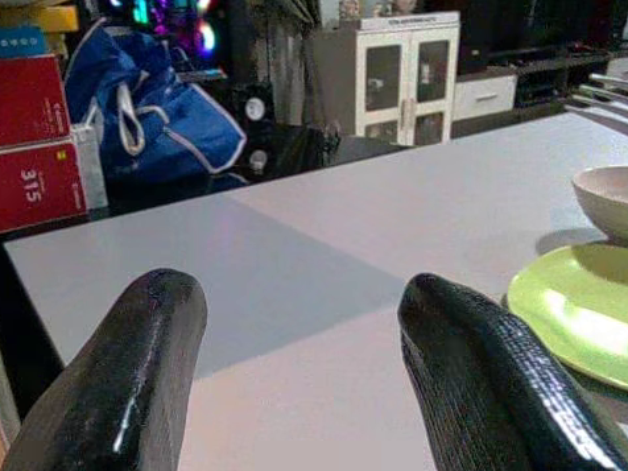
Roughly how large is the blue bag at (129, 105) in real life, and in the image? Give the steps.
Actual span ≈ 25.3 cm
Endpoints: (77, 51), (195, 175)
Apparent span = sqrt((195 - 77)^2 + (175 - 51)^2) = 171 px
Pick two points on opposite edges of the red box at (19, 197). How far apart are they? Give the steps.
Actual span ≈ 9.6 cm
Endpoints: (10, 149), (25, 225)
Apparent span = sqrt((25 - 10)^2 + (225 - 149)^2) = 77 px
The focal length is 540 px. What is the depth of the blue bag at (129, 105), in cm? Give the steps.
Depth = focal length * actual span / apparent span = 540 * 25.3 / 171 = 79.9 cm
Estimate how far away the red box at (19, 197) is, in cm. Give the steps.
Depth = focal length * actual span / apparent span = 540 * 9.6 / 77 = 67.3 cm
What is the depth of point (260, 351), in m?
0.40
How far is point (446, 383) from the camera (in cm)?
8.2
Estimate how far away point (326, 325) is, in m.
0.43
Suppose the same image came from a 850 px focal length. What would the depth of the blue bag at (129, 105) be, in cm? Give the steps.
Depth = focal length * actual span / apparent span = 850 * 25.3 / 171 = 125.8 cm
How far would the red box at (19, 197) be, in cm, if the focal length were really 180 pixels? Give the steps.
Depth = focal length * actual span / apparent span = 180 * 9.6 / 77 = 22.4 cm
